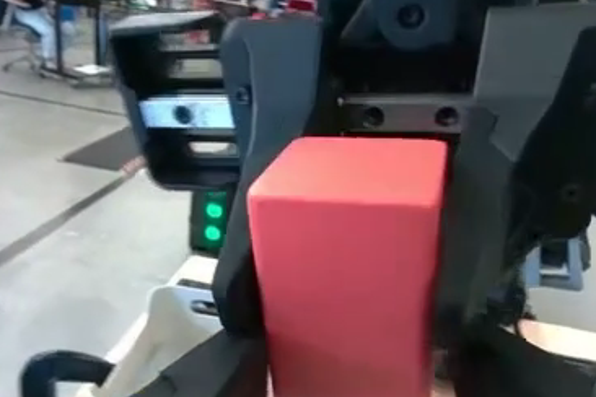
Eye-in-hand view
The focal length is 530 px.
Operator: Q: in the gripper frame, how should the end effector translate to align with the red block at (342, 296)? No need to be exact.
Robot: About 6 mm left and 17 mm up.
